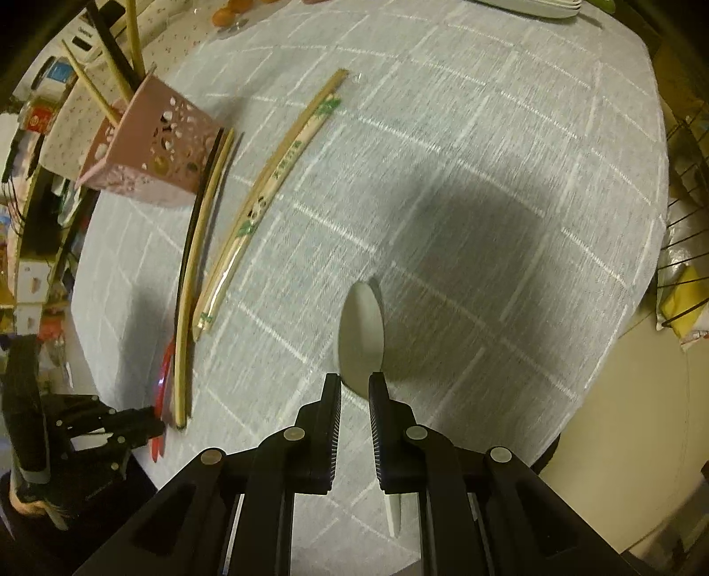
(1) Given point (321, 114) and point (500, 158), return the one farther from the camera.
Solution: Point (321, 114).
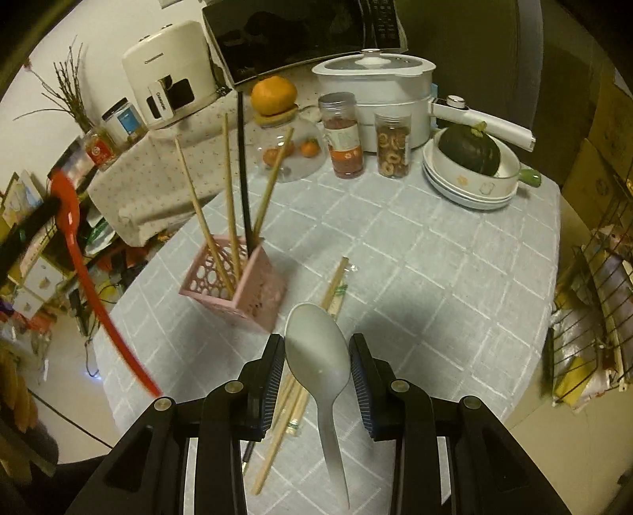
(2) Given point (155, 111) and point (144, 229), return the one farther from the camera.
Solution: Point (144, 229).
